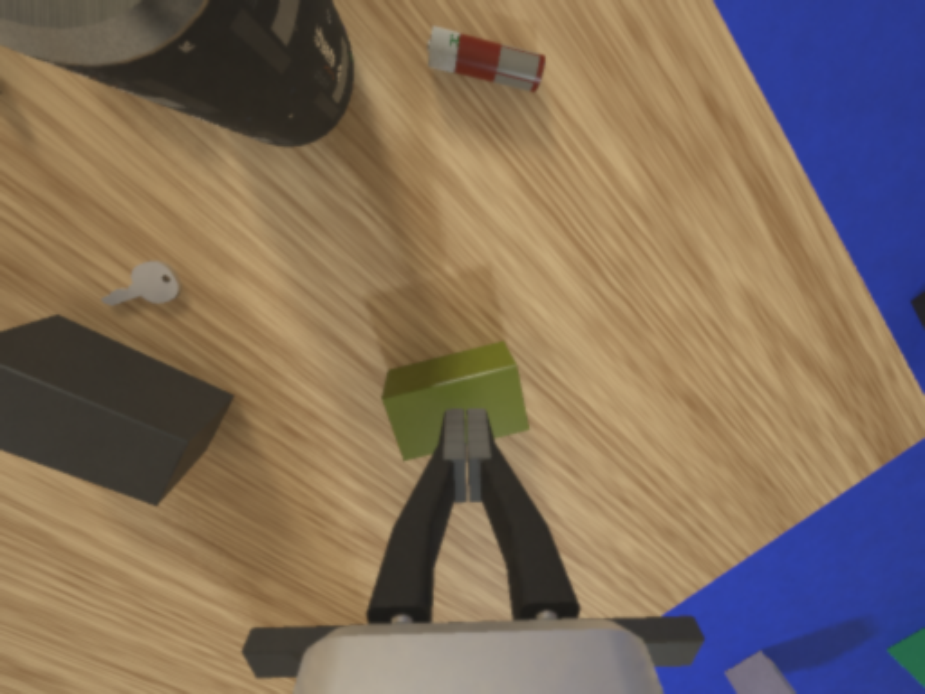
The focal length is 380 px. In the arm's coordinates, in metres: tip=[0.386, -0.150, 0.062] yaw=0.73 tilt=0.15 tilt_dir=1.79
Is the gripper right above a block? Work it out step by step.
Block: at (452, 387)
Spot straight below the gripper: (461, 405)
Gap right in the picture ≈ -0.004 m
Gap up in the picture ≈ 0.010 m
Picture right, in the arm's axes = (cos(yaw), sin(yaw)) = (cos(0.73), sin(0.73)) = (0.745, 0.667)
Picture up, in the arm's axes = (-sin(yaw), cos(yaw)) = (-0.667, 0.745)
Move = gap right * picture right + gap up * picture up = -0.004 * (0.745, 0.667) + 0.010 * (-0.667, 0.745) = (-0.010, 0.005) m
Target = tip + move = (0.386, -0.150) + (-0.010, 0.005) = (0.376, -0.145) m
Length of the move = sqrt((-0.010)^2 + 0.005^2) = 0.011 m
Lined up (within 0.02 m)? 0.011 < 0.02, so yes
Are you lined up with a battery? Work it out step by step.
Battery: at (485, 60)
Spot straight below the gripper: (461, 405)
Gap right in the picture ≈ 0.016 m
Gap up in the picture ≈ 0.154 m
Picture right, in the arm's axes = (cos(yaw), sin(yaw)) = (cos(0.73), sin(0.73)) = (0.745, 0.667)
Picture up, in the arm's axes = (-sin(yaw), cos(yaw)) = (-0.667, 0.745)
Move = gap right * picture right + gap up * picture up = 0.016 * (0.745, 0.667) + 0.154 * (-0.667, 0.745) = (-0.091, 0.125) m
Target = tip + move = (0.386, -0.150) + (-0.091, 0.125) = (0.295, -0.025) m
Length of the move = sqrt((-0.091)^2 + 0.125^2) = 0.155 m
Lined up (within 0.02 m)? 0.155 >= 0.02, so no
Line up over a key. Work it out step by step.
Key: at (149, 284)
Spot straight below the gripper: (461, 405)
Gap right in the picture ≈ -0.154 m
Gap up in the picture ≈ 0.062 m
Picture right, in the arm's axes = (cos(yaw), sin(yaw)) = (cos(0.73), sin(0.73)) = (0.745, 0.667)
Picture up, in the arm's axes = (-sin(yaw), cos(yaw)) = (-0.667, 0.745)
Move = gap right * picture right + gap up * picture up = -0.154 * (0.745, 0.667) + 0.062 * (-0.667, 0.745) = (-0.156, -0.057) m
Target = tip + move = (0.386, -0.150) + (-0.156, -0.057) = (0.230, -0.207) m
Length of the move = sqrt((-0.156)^2 + (-0.057)^2) = 0.166 m
Lined up already (within 0.02 m)? 0.166 >= 0.02, so no
